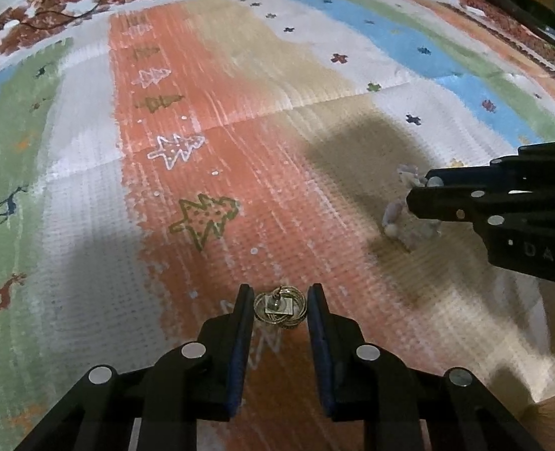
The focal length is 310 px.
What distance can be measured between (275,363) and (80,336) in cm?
10.1

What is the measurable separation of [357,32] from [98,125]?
1.133 ft

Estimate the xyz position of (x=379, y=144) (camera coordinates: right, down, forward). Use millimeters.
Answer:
(77, -61, 218)

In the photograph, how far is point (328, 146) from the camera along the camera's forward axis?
0.213 m

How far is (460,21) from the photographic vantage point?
517 mm

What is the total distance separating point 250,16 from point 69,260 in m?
0.400

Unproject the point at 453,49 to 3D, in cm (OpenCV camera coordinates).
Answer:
(27.9, -27.8, 36.9)

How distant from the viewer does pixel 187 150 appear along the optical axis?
205mm

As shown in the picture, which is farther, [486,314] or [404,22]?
[404,22]

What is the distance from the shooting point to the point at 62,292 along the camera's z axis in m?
0.139

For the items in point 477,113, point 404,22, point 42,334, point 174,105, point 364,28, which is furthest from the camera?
point 404,22

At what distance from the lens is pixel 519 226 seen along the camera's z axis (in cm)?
8.3

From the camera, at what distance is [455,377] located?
0.063 metres

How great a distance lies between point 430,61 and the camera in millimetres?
318

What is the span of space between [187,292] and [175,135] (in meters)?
0.125

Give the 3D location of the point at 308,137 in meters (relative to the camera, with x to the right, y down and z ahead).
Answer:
(0.023, -0.065, 0.218)

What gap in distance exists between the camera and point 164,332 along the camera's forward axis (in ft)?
0.443

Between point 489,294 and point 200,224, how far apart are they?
178 millimetres

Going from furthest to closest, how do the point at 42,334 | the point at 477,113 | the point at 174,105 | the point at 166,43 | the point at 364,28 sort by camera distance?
the point at 364,28, the point at 166,43, the point at 477,113, the point at 174,105, the point at 42,334

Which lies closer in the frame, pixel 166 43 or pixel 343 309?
pixel 343 309

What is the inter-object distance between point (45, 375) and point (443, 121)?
1.145 ft

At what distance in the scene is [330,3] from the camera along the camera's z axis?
0.435m

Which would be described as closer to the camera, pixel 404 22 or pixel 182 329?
pixel 182 329
